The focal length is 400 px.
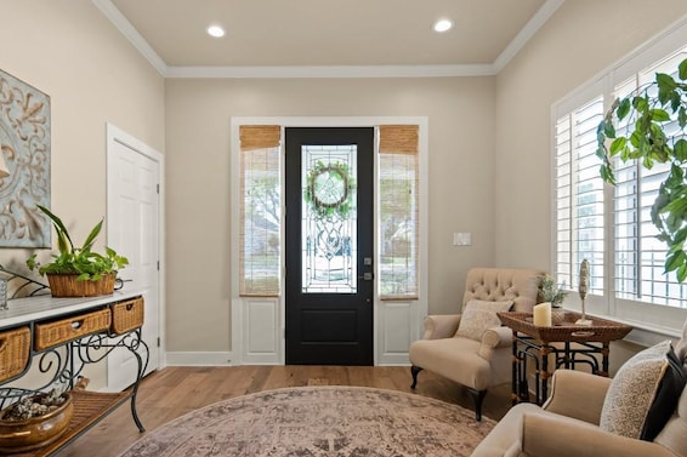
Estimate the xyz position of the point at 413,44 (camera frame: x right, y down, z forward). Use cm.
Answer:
(62, -164, 359)

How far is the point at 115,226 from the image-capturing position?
10.2 feet

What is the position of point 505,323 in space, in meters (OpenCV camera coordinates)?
(1.03, 0.61, 2.64)

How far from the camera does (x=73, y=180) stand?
2604mm

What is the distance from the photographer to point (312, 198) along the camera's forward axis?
4.05 meters

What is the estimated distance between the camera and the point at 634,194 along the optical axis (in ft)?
7.21

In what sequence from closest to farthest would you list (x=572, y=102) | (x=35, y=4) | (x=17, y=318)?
1. (x=17, y=318)
2. (x=35, y=4)
3. (x=572, y=102)

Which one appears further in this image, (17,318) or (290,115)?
(290,115)

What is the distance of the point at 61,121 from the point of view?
2481 millimetres

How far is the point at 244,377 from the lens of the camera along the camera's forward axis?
3631 millimetres

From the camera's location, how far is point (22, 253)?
2151 millimetres

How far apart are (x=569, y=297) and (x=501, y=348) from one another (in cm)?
59

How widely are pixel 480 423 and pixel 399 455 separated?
28.7 inches

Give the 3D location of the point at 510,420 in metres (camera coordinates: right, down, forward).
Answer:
(0.70, 0.80, 1.73)

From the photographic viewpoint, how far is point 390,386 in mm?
3449

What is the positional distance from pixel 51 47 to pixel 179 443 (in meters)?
2.50

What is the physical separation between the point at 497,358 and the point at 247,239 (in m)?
2.47

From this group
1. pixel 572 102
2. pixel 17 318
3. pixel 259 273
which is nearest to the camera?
pixel 17 318

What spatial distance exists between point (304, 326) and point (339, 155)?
175cm

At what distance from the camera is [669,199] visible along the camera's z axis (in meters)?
1.21

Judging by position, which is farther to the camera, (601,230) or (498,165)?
(498,165)

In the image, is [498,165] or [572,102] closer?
[572,102]

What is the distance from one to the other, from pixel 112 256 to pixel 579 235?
2956 mm
